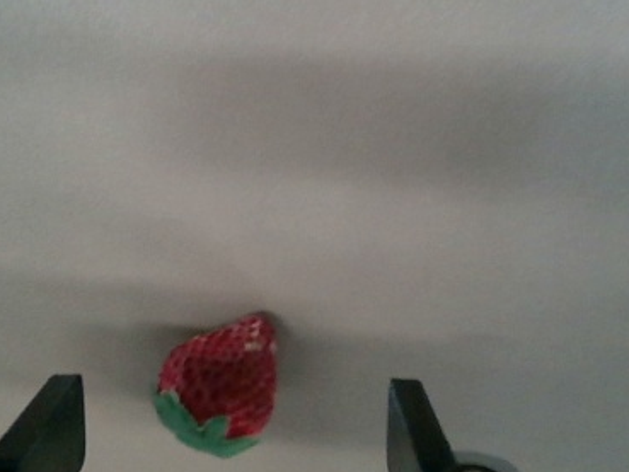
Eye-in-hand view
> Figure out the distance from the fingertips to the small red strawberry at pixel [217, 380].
Roughly 0.8 cm.
